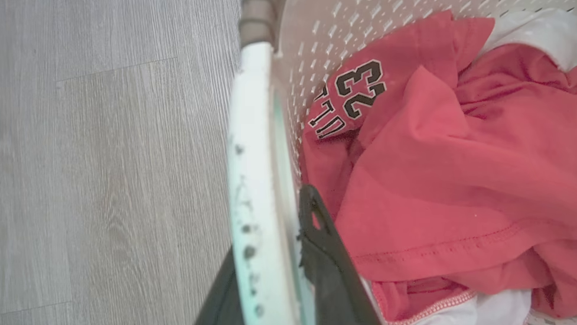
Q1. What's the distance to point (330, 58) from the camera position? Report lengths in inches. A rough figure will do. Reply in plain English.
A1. Point (330, 58) sits 6 in from the camera.

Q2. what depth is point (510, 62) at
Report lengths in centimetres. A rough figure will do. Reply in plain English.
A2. From where the picture was taken, point (510, 62) is about 18 cm away.

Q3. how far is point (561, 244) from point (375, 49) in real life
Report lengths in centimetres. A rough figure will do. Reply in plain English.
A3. The real-world distance between point (375, 49) and point (561, 244) is approximately 15 cm.

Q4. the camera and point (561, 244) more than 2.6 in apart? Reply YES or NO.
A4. YES.

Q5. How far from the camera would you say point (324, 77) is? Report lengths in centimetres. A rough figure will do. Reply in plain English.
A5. The distance between the lens and point (324, 77) is 18 cm.

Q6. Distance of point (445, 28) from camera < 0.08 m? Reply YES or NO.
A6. NO.

